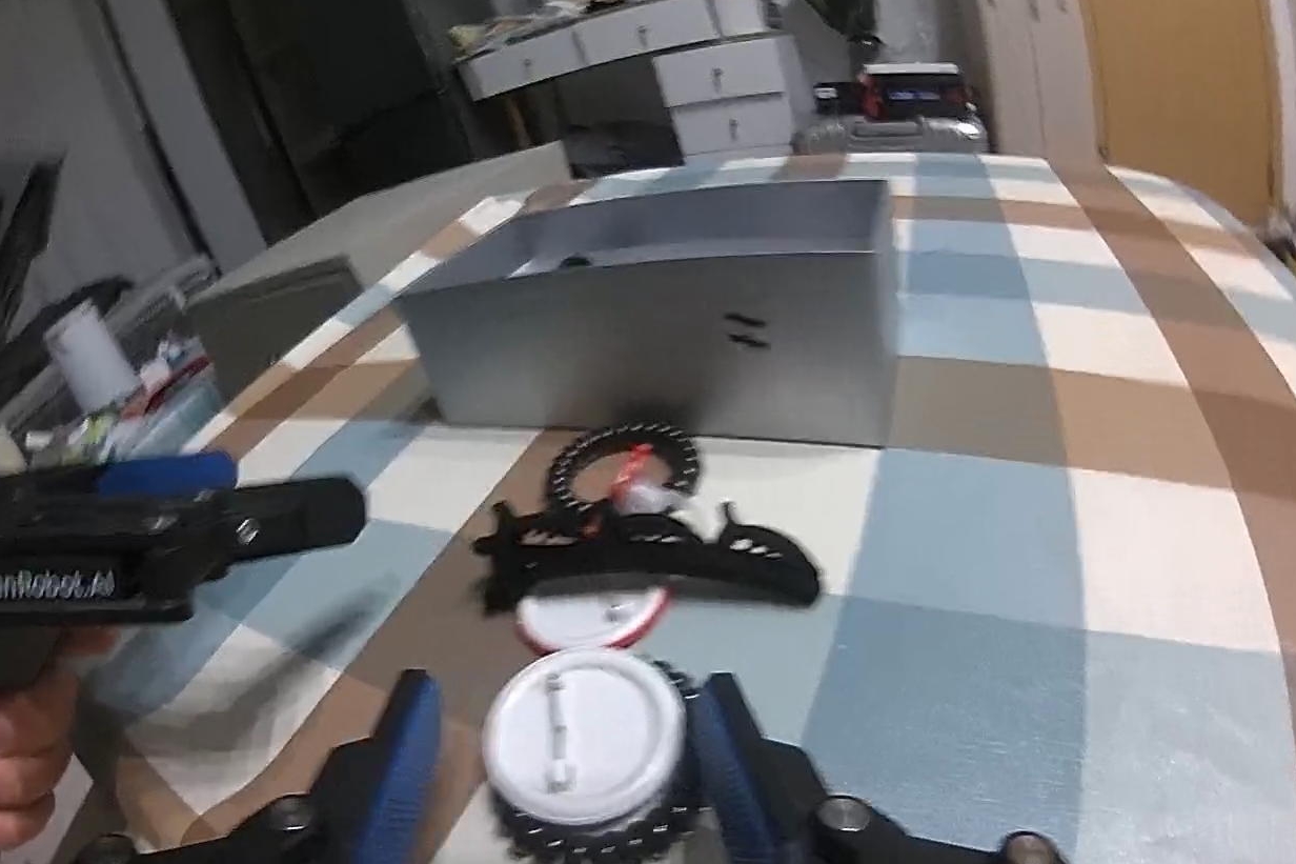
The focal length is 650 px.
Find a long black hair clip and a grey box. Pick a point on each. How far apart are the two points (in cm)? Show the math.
Long black hair clip: pixel (554, 544), depth ≈ 17.0 cm
Grey box: pixel (730, 312), depth ≈ 18.1 cm
Difference across the image ≈ 8.5 cm
Depth difference = 18.1 − 17.0 = 1.1 cm
Straight-line distance = √(difference across the image² + depth difference²) = √(8.5² + 1.1²) = 8.6 cm
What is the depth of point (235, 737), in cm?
17.1
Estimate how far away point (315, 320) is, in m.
0.583
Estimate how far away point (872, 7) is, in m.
1.249
